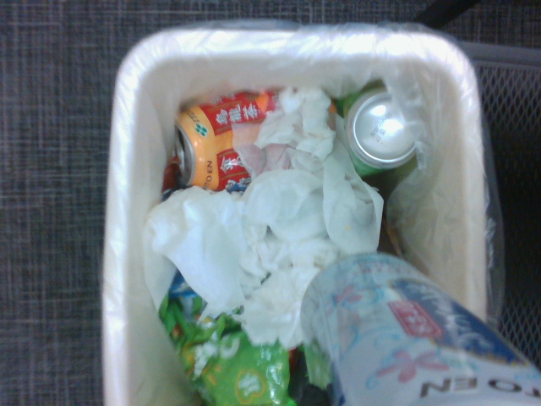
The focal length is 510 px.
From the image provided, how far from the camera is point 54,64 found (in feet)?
1.46

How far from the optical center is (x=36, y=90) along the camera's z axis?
17.54 inches

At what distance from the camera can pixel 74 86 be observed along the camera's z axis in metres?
0.45

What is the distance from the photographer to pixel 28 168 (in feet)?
1.47

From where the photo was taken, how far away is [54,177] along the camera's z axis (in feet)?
1.48

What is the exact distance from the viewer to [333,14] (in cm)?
45.1

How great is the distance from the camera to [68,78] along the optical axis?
0.45 m

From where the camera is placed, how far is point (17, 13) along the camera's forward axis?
44.0cm

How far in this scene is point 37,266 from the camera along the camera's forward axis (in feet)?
1.48
